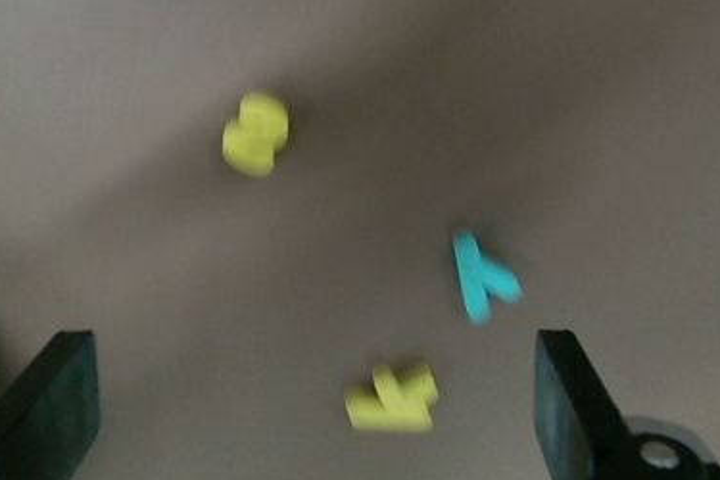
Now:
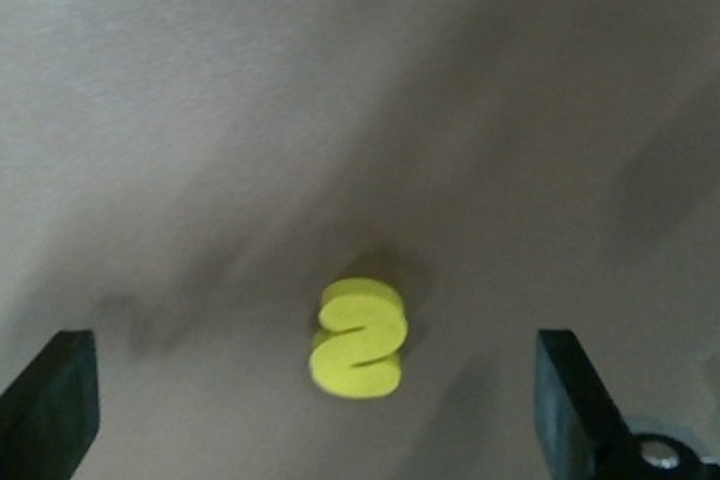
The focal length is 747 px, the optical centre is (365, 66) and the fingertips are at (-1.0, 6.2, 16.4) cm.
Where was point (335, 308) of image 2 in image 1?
[249, 108]
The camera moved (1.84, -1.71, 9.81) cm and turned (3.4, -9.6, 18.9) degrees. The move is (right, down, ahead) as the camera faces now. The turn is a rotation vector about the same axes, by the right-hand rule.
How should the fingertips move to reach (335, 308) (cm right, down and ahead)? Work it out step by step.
Match in image 1: (249, 108)
Lens distortion: small
With the camera's turn undone = (249, 108) rotated by (-3.4, 9.6, -18.9) degrees = (400, 166)
Disparity in y = 166 - 308 = -142 px
Pixels from centre = 166 - 66 = 100 px
Depth = (focal length * move down - pixels from centre * move ahead) / disparity = (747 * (-1.71) - 100 * 9.81) / (-142) = (-1277.37 - 981) / (-142) = -2258.37 / (-142) = 15.9 cm
Right of the camera = (x - centre x) * depth / focal length = (335 - 365) * 15.9 / 747 = -0.6 cm
Down from the camera = (y - centre y) * depth / focal length = (308 - 66) * 15.9 / 747 = 5.2 cm
Offset = (right, down, depth) - fingertips = (-0.6, 5.2, 15.9) - (-1.0, 6.2, 16.4) = (0.4, -1.0, -0.5) cm
Between the fingers? maybe
